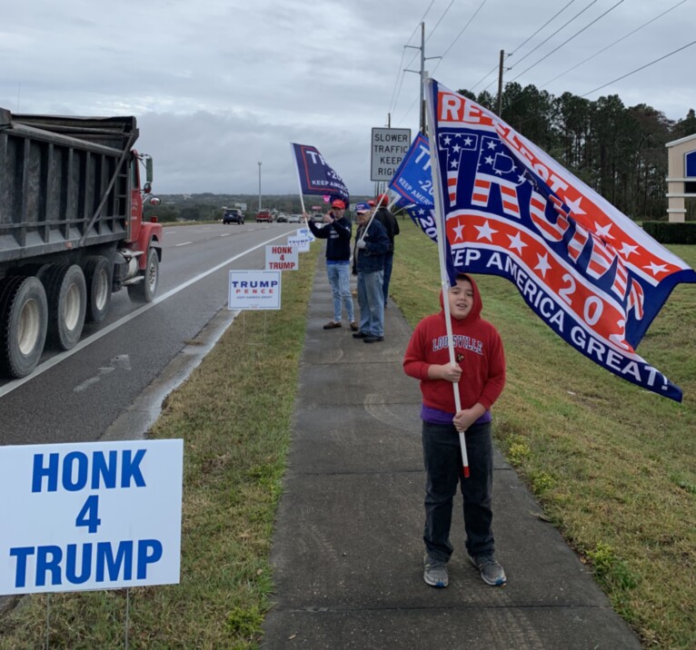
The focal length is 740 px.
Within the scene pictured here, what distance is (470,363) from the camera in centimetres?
367

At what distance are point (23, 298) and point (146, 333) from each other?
9.33 feet

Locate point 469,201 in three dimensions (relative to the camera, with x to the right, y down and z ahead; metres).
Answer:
(0.67, -0.69, 4.09)

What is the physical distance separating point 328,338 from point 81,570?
23.6 ft

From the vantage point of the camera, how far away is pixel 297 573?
3.80 m

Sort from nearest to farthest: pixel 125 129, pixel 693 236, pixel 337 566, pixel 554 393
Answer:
pixel 337 566
pixel 554 393
pixel 125 129
pixel 693 236

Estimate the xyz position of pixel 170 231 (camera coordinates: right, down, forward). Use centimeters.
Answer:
(-1010, -530, 4200)

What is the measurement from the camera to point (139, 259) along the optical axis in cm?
1319

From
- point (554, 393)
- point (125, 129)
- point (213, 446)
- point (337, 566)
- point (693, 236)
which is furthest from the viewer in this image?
point (693, 236)

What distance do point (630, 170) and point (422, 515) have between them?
70.8 meters

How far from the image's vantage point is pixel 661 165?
62.1 metres

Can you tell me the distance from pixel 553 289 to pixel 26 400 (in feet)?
17.3

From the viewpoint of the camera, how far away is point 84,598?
355 centimetres

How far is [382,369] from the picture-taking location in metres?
8.20

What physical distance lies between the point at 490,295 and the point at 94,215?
39.5 ft

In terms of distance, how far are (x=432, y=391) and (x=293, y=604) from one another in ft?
4.02

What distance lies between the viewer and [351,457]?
544cm

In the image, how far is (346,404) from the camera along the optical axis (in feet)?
22.5

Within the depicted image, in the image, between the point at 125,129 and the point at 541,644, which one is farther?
the point at 125,129

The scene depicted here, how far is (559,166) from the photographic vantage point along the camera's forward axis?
416 centimetres

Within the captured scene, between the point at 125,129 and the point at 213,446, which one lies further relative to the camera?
the point at 125,129

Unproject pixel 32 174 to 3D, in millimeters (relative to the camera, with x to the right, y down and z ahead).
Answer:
(-3393, -1616, 7934)
